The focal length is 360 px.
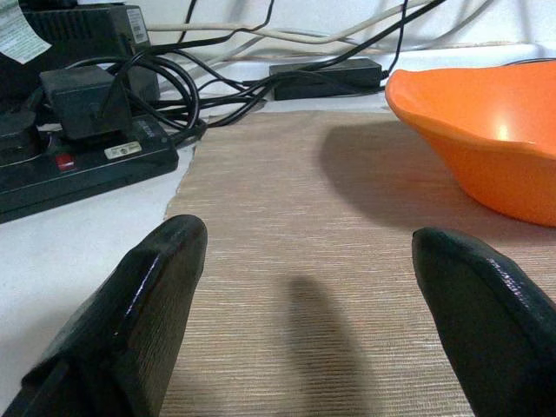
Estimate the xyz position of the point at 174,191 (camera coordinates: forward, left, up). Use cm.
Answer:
(24.4, 7.6, 1.2)

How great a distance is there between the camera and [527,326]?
0.194 feet

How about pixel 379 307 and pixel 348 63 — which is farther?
pixel 348 63

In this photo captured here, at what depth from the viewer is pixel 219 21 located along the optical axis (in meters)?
0.44

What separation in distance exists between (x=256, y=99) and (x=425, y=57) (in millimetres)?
261

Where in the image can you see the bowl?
[486, 138]

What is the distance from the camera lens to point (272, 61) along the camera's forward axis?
45.4cm

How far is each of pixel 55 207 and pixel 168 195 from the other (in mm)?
76

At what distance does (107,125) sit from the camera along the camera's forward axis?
22.6cm

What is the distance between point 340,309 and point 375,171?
130mm

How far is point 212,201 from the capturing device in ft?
0.74

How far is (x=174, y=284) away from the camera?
0.252 ft

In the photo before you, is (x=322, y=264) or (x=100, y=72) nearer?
(x=322, y=264)

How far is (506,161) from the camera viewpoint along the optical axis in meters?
0.14

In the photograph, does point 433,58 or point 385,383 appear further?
point 433,58

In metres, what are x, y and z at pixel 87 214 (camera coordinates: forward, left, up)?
(0.226, 0.128, -0.003)

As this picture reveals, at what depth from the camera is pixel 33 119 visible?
9.44 inches

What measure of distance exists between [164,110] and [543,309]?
1.134ft
